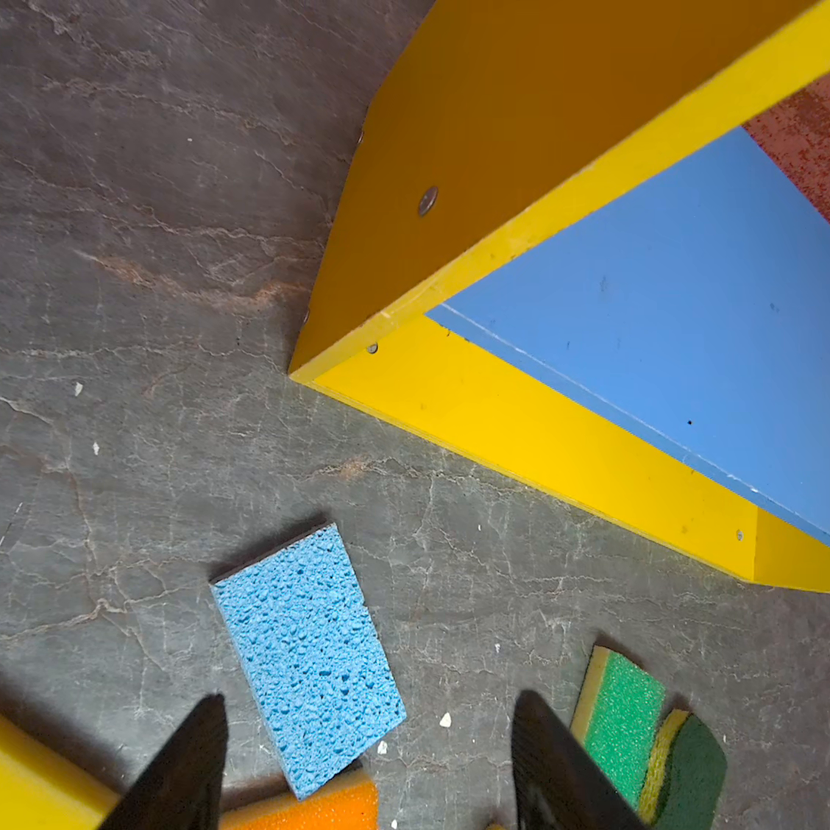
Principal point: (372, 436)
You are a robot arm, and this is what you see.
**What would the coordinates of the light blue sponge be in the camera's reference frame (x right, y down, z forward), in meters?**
(-0.045, 0.085, 0.278)

